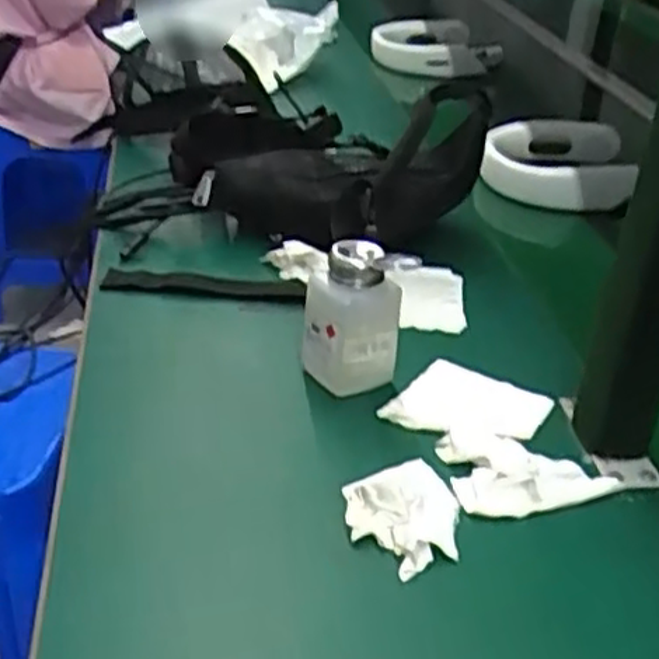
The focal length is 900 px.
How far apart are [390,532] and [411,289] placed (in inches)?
12.97

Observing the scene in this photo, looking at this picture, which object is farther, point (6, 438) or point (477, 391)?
point (6, 438)

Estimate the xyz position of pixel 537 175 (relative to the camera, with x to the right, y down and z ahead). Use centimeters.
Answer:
(23.7, -17.4, 101.6)

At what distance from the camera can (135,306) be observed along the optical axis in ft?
2.471

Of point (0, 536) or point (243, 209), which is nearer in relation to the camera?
point (243, 209)

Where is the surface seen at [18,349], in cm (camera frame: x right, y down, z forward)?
(-35.9, 2.4, 105.9)

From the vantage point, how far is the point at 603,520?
1.814 ft

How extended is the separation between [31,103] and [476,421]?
5.128 ft

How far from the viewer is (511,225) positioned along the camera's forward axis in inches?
41.33

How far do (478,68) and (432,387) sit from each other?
3.519 feet

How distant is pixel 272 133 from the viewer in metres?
0.924

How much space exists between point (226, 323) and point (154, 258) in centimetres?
14.7

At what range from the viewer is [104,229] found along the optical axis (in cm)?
87.5

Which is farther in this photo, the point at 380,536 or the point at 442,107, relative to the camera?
the point at 442,107

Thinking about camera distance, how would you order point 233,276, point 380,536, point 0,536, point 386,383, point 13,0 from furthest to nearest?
point 13,0
point 0,536
point 233,276
point 386,383
point 380,536

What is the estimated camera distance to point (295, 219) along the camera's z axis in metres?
0.855

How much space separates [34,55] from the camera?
6.223 feet

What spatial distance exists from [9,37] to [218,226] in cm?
117.7

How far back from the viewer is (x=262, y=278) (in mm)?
810

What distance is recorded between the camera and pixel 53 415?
994 millimetres

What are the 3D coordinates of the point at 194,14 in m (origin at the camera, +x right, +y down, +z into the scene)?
(-0.213, -0.497, 1.447)

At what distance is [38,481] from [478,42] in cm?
107.1

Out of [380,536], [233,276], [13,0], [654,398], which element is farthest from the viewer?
[13,0]
